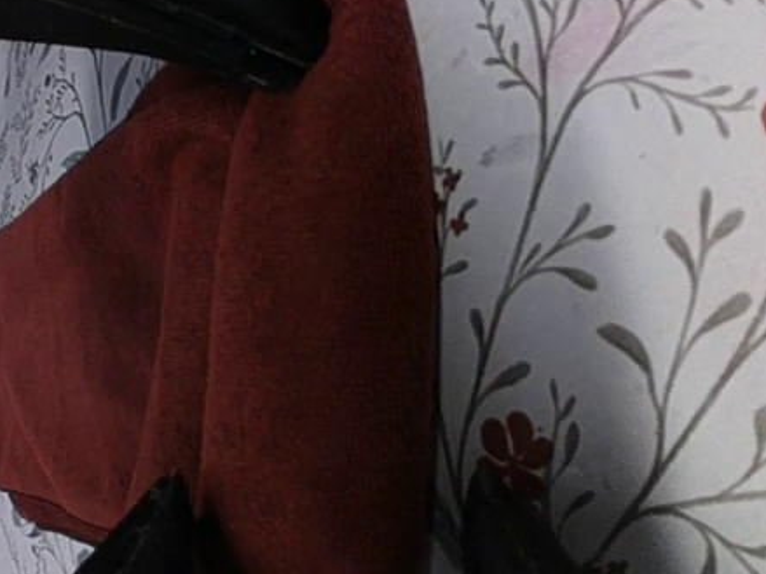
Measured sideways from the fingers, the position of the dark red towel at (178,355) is 3.1 cm left.
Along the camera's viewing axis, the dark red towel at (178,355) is 11.9 cm out.
